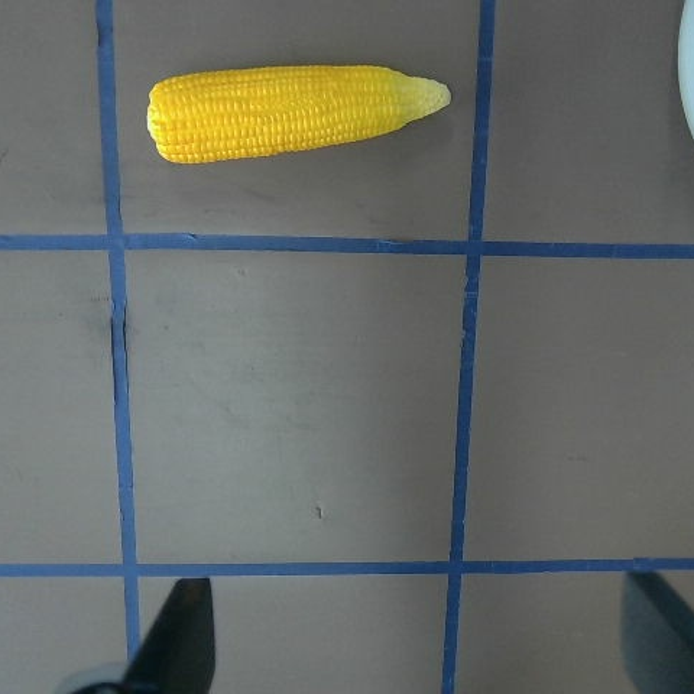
Say the depth of the corn.
390mm from the camera.
Figure out the length of the corn.
I'd say 182mm.
